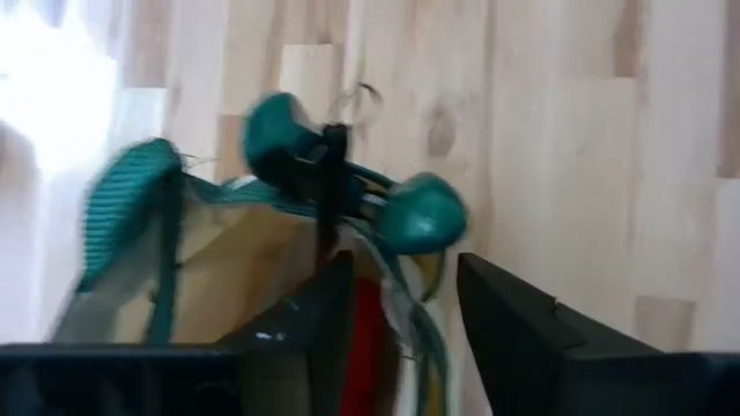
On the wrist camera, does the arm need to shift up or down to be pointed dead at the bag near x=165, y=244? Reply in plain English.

In the picture, up.

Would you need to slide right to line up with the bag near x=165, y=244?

No.

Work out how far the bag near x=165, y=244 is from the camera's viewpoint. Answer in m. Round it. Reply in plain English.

I'd say 0.10 meters.

